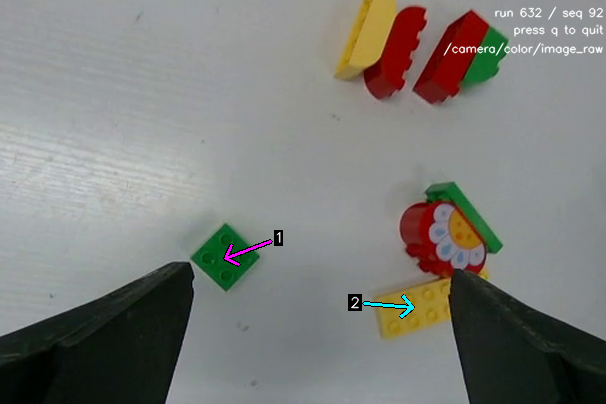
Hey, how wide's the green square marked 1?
0.032 m
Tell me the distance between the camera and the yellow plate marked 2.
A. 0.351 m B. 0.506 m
A
